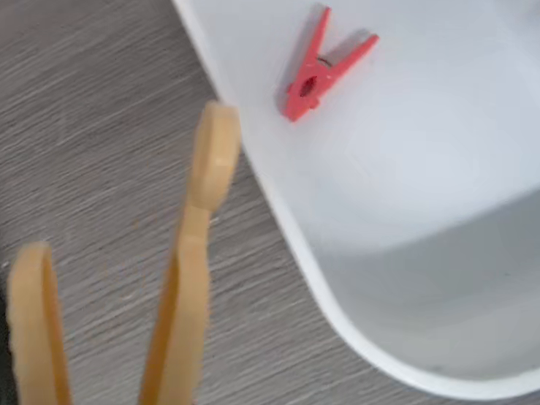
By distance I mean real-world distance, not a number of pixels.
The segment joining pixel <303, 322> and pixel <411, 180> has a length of 3.1 inches.
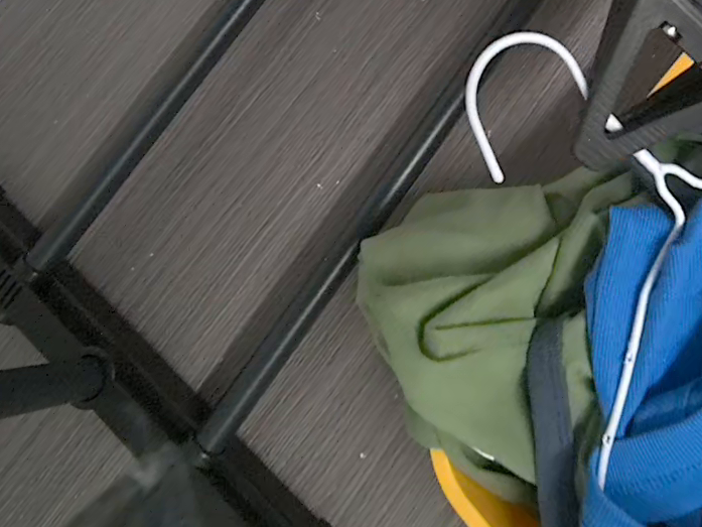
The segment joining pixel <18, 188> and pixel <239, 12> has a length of 7.8 inches.
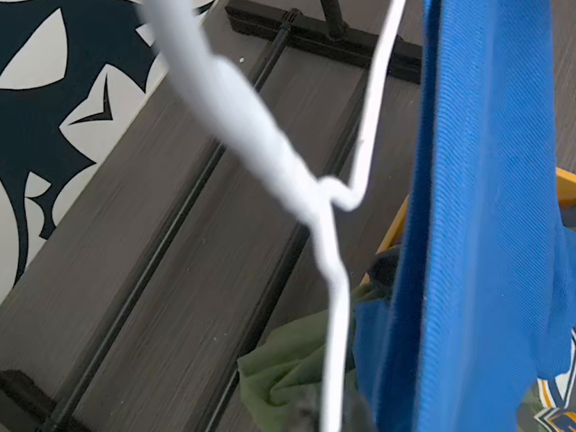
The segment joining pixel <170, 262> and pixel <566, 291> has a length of 17.1 inches.
